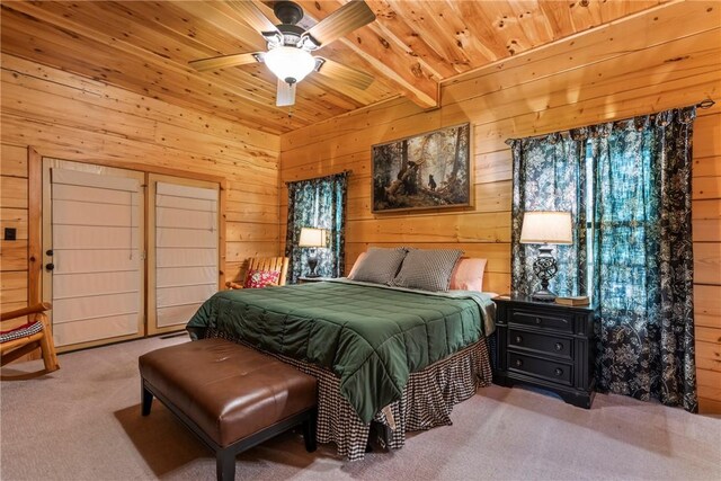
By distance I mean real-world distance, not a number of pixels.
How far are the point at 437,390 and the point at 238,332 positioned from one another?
1.38 m

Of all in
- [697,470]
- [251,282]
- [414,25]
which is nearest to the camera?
[697,470]

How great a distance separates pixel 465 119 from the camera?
346cm

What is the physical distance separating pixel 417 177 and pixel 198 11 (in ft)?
7.68

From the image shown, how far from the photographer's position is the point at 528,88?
309 cm

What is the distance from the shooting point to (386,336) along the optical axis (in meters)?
1.83

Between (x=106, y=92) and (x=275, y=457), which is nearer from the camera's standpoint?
(x=275, y=457)

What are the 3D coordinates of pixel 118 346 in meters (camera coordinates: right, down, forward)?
(-2.56, 1.12, 3.74)

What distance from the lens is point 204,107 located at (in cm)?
438

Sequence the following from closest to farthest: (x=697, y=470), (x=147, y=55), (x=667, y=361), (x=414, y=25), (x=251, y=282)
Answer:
(x=697, y=470) → (x=667, y=361) → (x=414, y=25) → (x=147, y=55) → (x=251, y=282)

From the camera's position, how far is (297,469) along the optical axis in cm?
172

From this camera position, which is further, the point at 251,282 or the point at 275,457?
the point at 251,282

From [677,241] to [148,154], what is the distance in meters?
4.94

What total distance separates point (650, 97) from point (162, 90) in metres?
4.53

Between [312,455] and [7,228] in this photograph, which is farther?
[7,228]

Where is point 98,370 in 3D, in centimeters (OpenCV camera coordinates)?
(-225, 111, 304)

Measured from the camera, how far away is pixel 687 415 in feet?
7.34

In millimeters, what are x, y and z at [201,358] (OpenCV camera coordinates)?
(-905, 672, 2008)

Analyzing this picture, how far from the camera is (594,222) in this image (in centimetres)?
263

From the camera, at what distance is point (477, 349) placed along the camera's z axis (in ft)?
8.90

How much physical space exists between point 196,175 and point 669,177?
15.2ft

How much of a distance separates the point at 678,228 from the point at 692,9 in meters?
1.50

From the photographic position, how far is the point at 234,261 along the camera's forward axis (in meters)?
4.91
